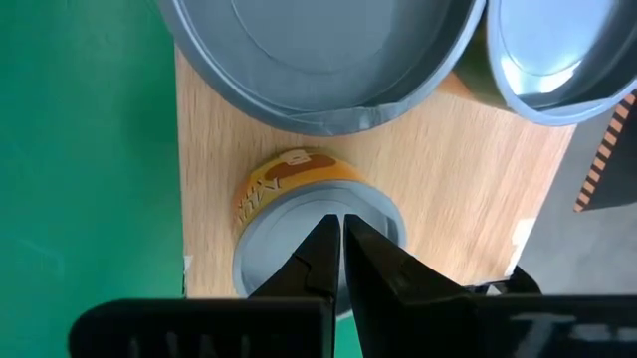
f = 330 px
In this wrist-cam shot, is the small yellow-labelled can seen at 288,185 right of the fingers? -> No
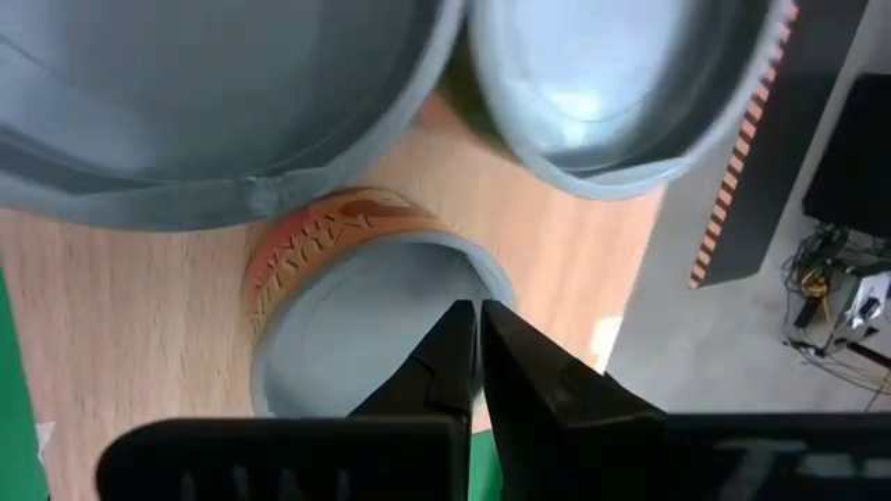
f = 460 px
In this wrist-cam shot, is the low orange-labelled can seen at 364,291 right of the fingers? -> No
